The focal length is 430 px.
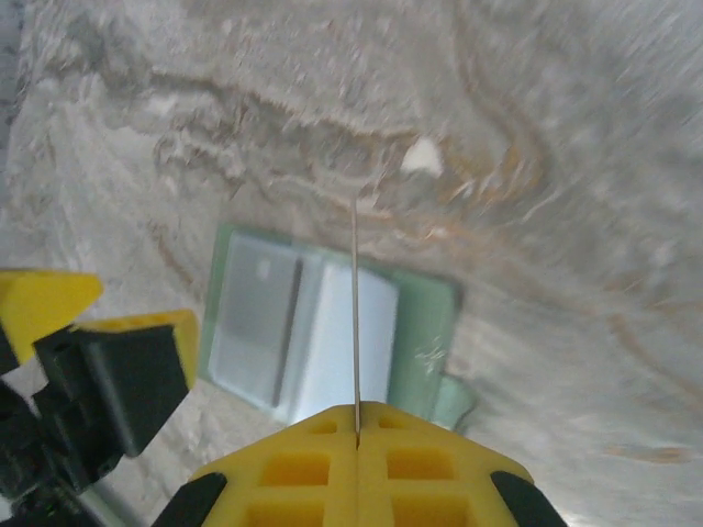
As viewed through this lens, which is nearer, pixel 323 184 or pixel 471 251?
pixel 471 251

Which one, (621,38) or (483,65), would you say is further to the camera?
(483,65)

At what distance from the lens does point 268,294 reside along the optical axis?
244mm

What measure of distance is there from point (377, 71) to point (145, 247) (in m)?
0.22

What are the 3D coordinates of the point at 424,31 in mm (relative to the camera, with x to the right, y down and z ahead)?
(35, -113, 206)

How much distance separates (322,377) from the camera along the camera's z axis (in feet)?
0.74

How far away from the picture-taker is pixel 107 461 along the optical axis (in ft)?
0.57

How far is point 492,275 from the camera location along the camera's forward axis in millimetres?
185

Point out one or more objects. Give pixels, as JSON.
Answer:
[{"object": "credit card", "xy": [355, 298]}]

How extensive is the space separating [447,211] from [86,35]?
39.9 centimetres

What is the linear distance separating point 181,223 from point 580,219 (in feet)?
0.83

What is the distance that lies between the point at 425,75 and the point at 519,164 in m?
0.07

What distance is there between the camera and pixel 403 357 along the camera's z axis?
0.21 meters

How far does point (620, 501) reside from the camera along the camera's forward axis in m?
0.16

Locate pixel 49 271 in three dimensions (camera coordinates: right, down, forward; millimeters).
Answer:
(-189, 5, 265)

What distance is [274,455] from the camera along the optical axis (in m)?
0.07

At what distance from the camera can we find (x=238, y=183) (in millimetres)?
275

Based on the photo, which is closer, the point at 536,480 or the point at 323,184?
the point at 536,480
